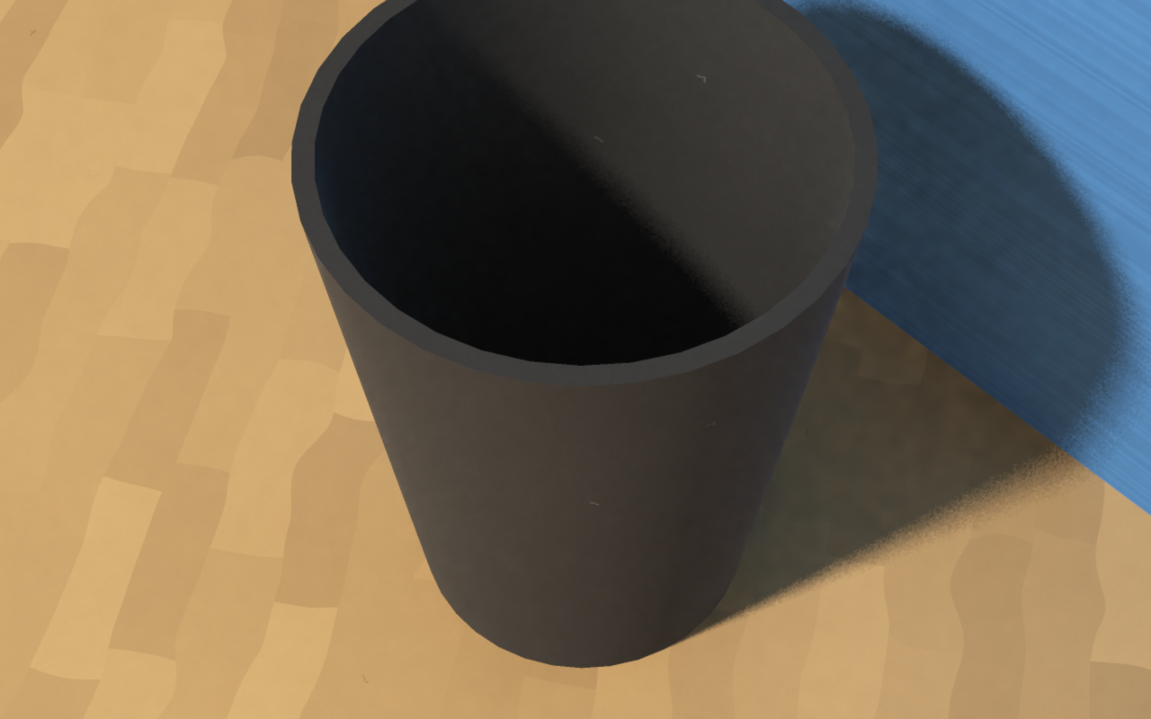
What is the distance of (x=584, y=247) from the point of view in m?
0.337

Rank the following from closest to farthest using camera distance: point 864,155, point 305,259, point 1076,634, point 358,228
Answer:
point 864,155, point 358,228, point 1076,634, point 305,259

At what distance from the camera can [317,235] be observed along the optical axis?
265 mm

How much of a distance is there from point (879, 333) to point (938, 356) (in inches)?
0.44

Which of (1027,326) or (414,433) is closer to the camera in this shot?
(414,433)

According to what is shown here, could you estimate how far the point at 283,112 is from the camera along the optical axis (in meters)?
0.406

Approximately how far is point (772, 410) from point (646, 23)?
0.201ft

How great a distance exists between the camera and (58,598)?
0.344m

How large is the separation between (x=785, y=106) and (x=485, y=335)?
7.3 centimetres

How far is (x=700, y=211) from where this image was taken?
12.69 inches

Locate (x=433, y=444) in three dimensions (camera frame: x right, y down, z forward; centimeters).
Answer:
(-1.9, 1.1, 28.0)

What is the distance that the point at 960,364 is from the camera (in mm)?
368

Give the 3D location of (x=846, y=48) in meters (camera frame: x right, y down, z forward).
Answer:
(0.044, -0.050, 0.338)

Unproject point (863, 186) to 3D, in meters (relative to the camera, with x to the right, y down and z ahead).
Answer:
(0.037, -0.022, 0.270)

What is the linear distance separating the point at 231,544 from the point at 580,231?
0.079m

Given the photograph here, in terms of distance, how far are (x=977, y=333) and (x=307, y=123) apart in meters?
0.135

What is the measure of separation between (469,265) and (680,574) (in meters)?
0.060

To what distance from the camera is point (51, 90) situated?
0.410 m

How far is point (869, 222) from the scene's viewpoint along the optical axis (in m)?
0.363

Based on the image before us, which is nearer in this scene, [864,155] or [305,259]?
[864,155]

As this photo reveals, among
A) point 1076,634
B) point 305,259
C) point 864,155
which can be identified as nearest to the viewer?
point 864,155

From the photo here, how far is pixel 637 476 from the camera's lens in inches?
10.86

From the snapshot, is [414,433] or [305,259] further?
[305,259]
